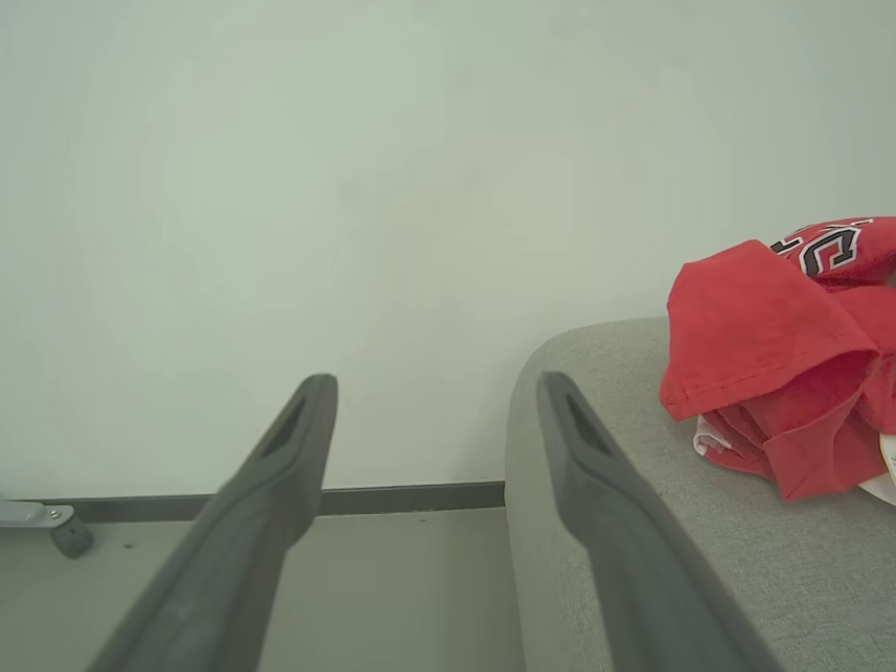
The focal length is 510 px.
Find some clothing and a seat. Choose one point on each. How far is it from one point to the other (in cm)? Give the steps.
Clothing: pixel (868, 357), depth ≈ 24.1 cm
Seat: pixel (889, 599), depth ≈ 24.1 cm
Difference in the image plane ≈ 12.0 cm
Depth difference = 24.1 - 24.1 = 0.0 cm
Distance = √(difference in the image plane² + depth difference²) = √(12.0² + 0.0²) = 12.0 cm
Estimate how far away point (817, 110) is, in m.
0.532
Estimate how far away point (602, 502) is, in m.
0.079
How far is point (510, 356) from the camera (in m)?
0.692
